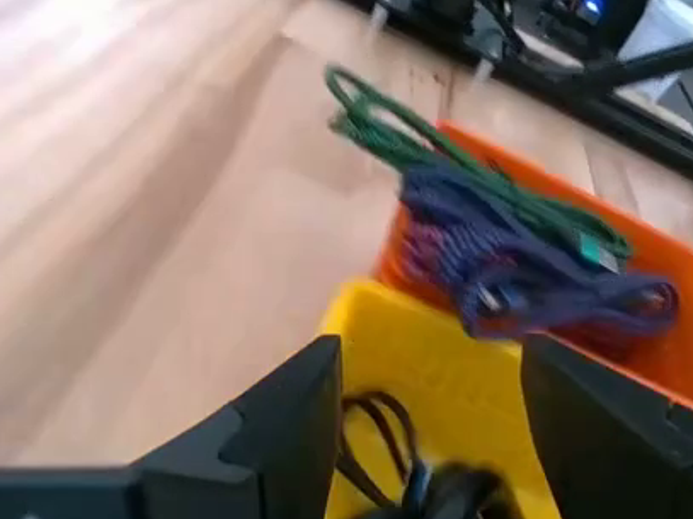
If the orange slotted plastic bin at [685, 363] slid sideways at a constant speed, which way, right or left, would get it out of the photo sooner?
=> right
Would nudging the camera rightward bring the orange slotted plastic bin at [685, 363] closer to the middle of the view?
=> yes
